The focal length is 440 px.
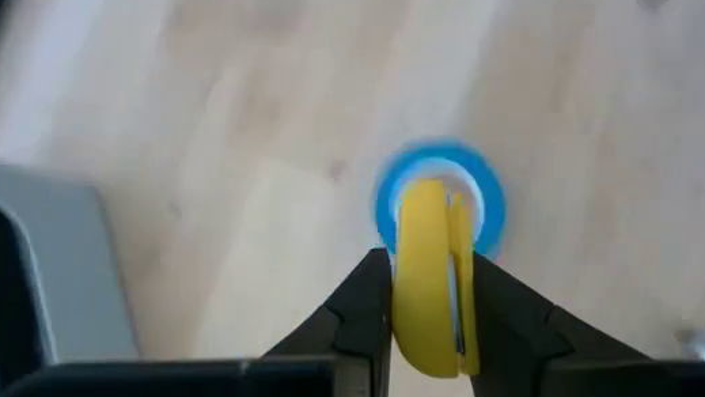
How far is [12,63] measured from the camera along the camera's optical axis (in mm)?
296

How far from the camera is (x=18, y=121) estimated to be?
291mm

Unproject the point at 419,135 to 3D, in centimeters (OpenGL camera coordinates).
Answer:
(3.6, 3.4, -23.4)

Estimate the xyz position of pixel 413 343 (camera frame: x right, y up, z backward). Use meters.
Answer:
(0.012, -0.028, -0.084)

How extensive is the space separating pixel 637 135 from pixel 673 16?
64 millimetres

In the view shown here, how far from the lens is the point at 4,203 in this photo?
0.21 meters

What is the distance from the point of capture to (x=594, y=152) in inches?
8.42

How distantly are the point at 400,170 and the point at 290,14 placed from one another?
0.12 metres

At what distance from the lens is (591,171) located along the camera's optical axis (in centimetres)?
21.4

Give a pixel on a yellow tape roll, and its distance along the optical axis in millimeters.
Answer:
[427, 275], 86 millimeters

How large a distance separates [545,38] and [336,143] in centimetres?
12.5

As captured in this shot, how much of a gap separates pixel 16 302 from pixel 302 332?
0.720 feet

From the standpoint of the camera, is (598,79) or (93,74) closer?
(598,79)

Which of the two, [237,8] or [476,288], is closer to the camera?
[476,288]

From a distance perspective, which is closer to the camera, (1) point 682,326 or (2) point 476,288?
(2) point 476,288

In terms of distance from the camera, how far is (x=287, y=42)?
0.838ft

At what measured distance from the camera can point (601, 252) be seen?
0.688 ft

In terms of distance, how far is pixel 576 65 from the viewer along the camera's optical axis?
21.9 cm
